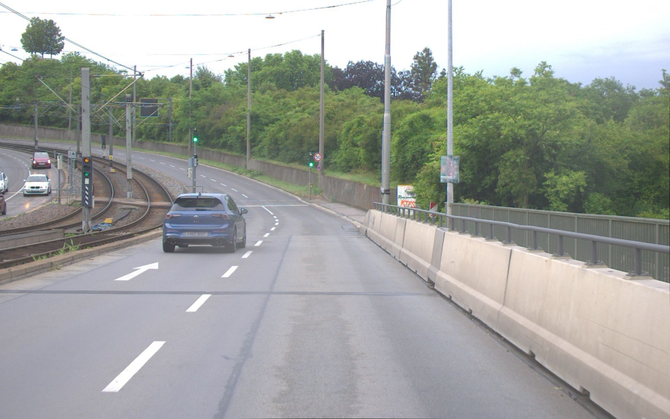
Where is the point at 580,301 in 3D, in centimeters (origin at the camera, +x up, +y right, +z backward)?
(-76, 198, -958)

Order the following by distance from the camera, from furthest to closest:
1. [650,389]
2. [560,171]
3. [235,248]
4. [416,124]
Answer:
[416,124], [560,171], [235,248], [650,389]

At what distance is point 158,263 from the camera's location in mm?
23747

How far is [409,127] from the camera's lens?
62.4 meters

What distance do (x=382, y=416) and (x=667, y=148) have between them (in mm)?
42925

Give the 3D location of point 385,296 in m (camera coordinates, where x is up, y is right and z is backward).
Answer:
(-1.29, 0.75, -17.01)

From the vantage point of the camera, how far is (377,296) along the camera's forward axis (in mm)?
17090

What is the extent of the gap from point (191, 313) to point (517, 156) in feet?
107

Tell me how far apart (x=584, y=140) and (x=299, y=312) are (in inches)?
1184

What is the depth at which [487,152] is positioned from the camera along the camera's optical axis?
46.0 metres

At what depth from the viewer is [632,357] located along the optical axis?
7.92m

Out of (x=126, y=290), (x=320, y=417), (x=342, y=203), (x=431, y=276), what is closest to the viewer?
(x=320, y=417)

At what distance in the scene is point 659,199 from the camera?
48.3 m

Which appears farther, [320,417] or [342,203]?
[342,203]

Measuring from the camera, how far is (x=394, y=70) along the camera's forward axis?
60470 mm

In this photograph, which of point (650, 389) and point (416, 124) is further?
point (416, 124)

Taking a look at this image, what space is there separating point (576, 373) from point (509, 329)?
10.4 feet

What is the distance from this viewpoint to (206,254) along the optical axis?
2668 cm

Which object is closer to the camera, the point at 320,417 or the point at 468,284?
the point at 320,417

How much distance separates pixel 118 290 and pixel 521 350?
25.2 feet

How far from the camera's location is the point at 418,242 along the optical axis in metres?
24.6

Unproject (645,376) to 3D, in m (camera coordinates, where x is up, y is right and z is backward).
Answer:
(-1.07, 1.98, -7.57)

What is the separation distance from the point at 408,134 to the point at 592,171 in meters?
20.9
